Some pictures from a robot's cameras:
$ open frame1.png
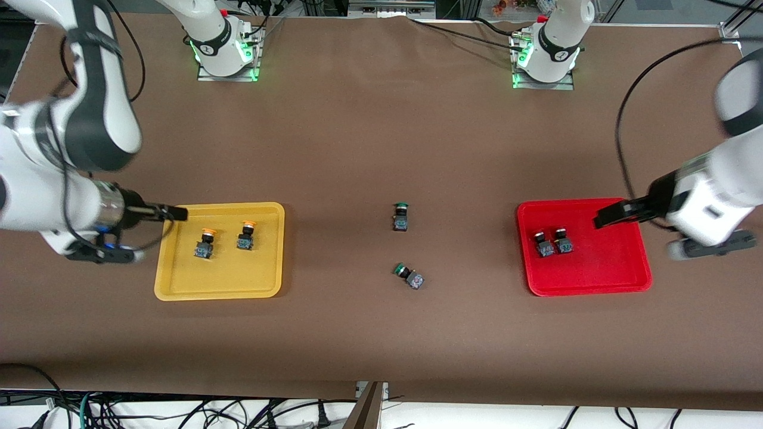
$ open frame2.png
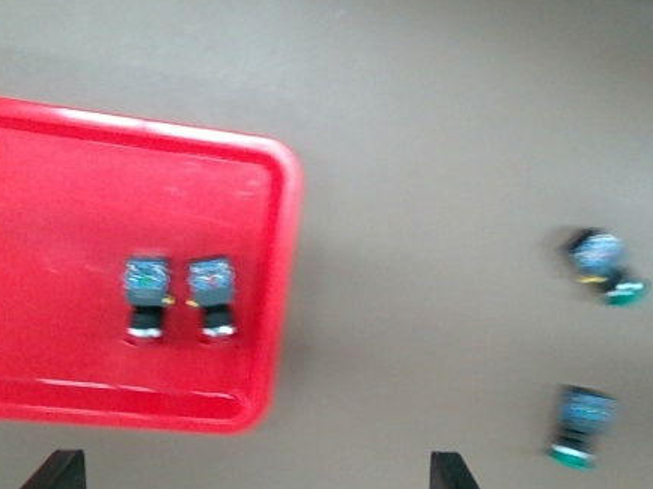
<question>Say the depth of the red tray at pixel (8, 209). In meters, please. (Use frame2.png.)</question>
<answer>0.473 metres</answer>
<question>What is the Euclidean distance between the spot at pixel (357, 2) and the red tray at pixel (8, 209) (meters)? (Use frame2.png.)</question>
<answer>0.346 metres</answer>
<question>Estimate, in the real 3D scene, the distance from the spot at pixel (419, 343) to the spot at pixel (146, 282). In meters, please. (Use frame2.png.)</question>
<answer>0.263 metres</answer>
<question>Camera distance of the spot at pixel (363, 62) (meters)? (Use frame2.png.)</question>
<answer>0.514 metres</answer>
